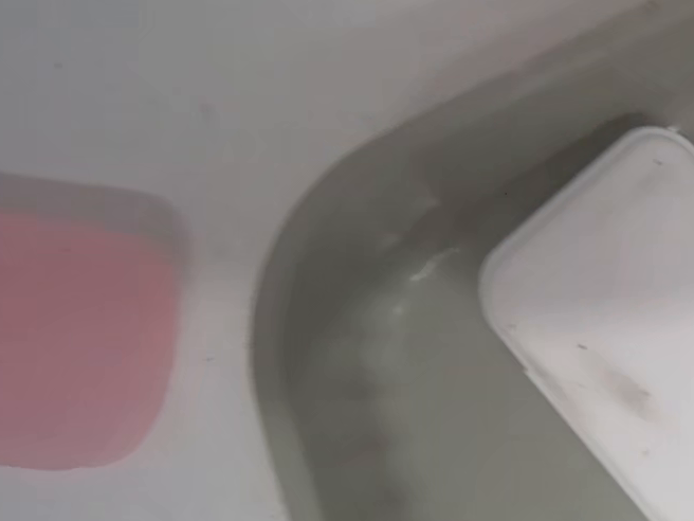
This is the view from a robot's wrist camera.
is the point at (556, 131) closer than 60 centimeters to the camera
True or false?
True.

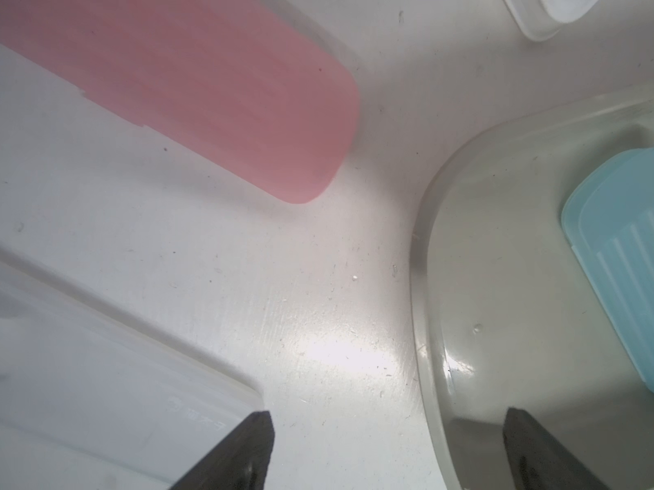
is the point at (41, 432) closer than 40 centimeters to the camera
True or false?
True.

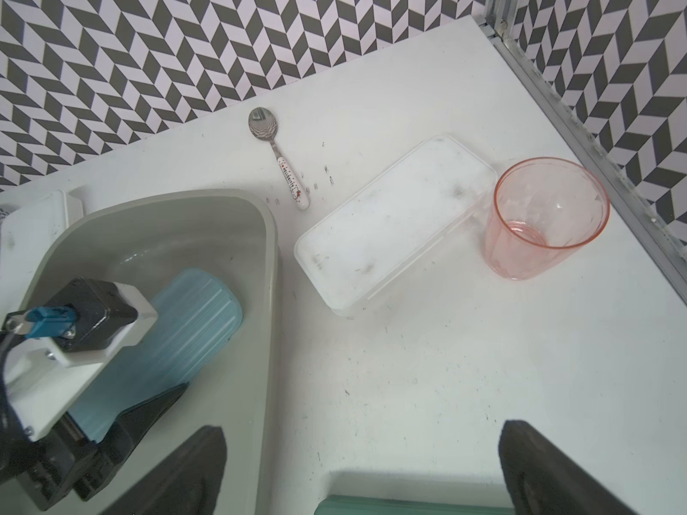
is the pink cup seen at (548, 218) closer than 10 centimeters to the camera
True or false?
False.

